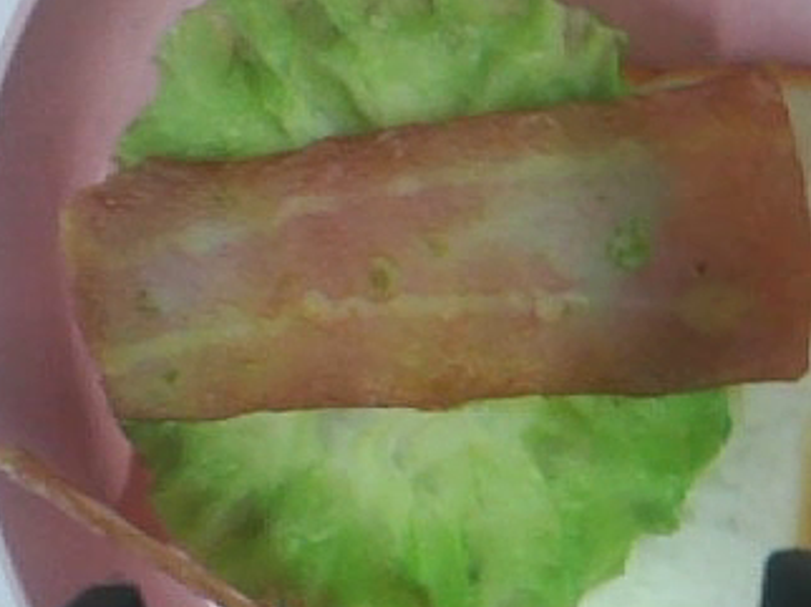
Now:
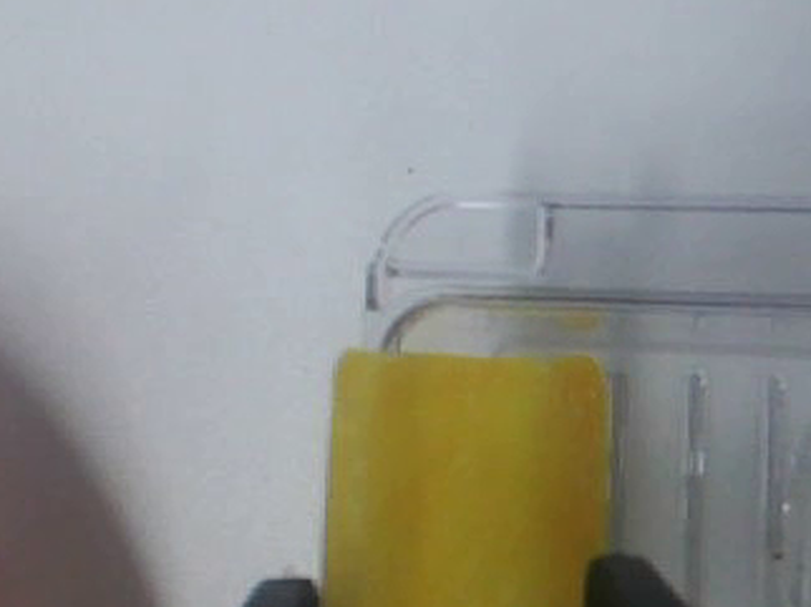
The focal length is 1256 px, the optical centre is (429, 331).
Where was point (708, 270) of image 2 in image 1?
out of view
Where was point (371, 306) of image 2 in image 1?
out of view
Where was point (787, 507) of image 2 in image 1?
out of view
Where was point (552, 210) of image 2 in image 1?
out of view
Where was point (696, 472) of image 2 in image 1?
out of view
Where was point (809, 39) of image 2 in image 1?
out of view
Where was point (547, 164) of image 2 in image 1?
out of view
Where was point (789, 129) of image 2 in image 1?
out of view
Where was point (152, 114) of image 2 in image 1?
out of view
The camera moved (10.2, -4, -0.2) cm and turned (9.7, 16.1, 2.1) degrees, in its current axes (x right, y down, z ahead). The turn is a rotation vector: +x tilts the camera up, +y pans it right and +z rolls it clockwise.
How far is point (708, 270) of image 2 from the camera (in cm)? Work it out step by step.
In image 1: out of view, so can't triangulate
Estimated depth ≈ 18.1 cm
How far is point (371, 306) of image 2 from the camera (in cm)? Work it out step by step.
In image 1: out of view, so can't triangulate
Estimated depth ≈ 19.0 cm
